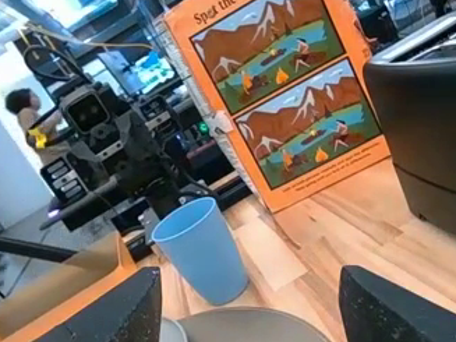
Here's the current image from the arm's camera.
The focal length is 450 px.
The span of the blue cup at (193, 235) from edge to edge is 6.6cm.
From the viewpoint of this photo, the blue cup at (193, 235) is 45.0cm away.
